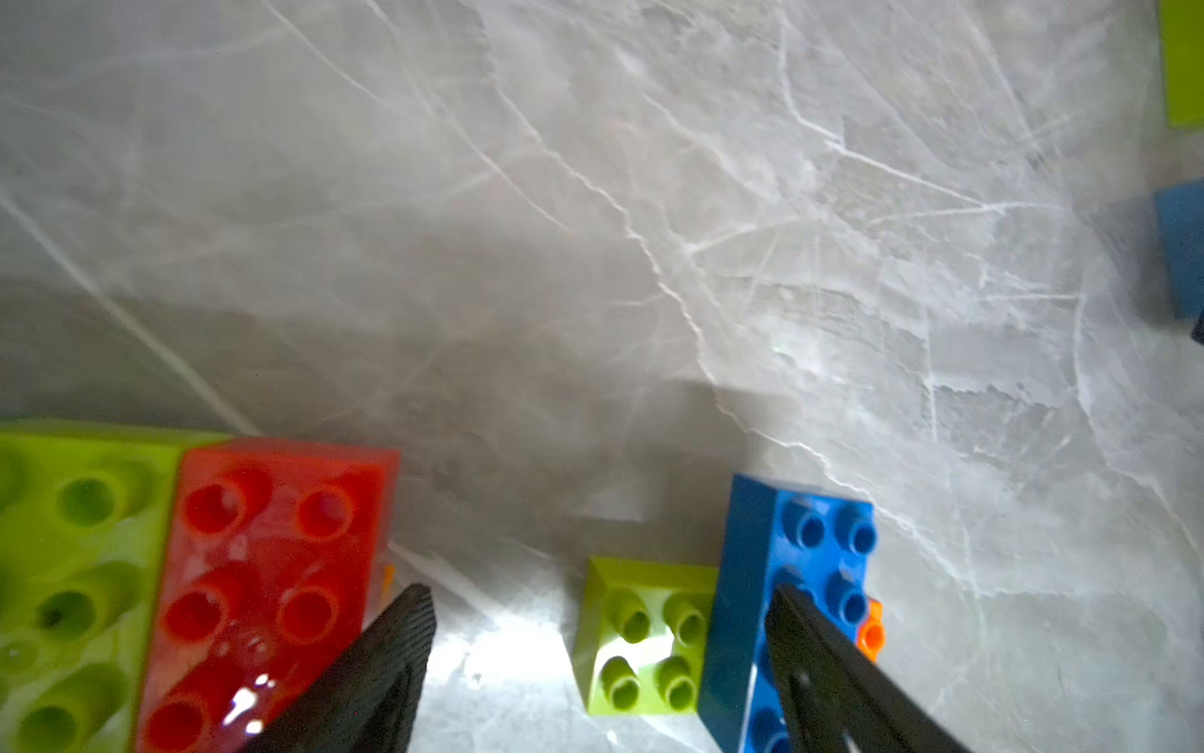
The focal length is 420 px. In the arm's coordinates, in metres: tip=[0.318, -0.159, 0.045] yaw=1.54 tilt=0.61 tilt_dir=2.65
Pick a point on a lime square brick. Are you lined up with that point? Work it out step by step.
Lime square brick: pixel (646, 605)
Spot straight below the gripper: (567, 557)
Offset right in the picture ~ 0.017 m
Offset up in the picture ~ -0.007 m
Picture right, in the arm's axes = (cos(yaw), sin(yaw)) = (cos(1.54), sin(1.54)) = (0.031, 1.000)
Picture up, in the arm's axes = (-sin(yaw), cos(yaw)) = (-1.000, 0.031)
Move = offset right * picture right + offset up * picture up = 0.017 * (0.031, 1.000) + (-0.007) * (-1.000, 0.031) = (0.008, 0.017) m
Goal = tip + move = (0.318, -0.159) + (0.008, 0.017) = (0.326, -0.142) m
Length of the move = sqrt(0.008**2 + 0.017**2) = 0.019 m
Lined up (within 0.02 m)? 0.019 < 0.02, so yes
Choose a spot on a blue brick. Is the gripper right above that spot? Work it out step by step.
Blue brick: pixel (800, 537)
Spot straight below the gripper: (567, 557)
Offset right in the picture ~ 0.048 m
Offset up in the picture ~ 0.013 m
Picture right, in the arm's axes = (cos(yaw), sin(yaw)) = (cos(1.54), sin(1.54)) = (0.031, 1.000)
Picture up, in the arm's axes = (-sin(yaw), cos(yaw)) = (-1.000, 0.031)
Move = offset right * picture right + offset up * picture up = 0.048 * (0.031, 1.000) + 0.013 * (-1.000, 0.031) = (-0.012, 0.048) m
Goal = tip + move = (0.318, -0.159) + (-0.012, 0.048) = (0.306, -0.111) m
Length of the move = sqrt((-0.012)**2 + 0.048**2) = 0.049 m
Lined up (within 0.02 m)? 0.049 >= 0.02, so no
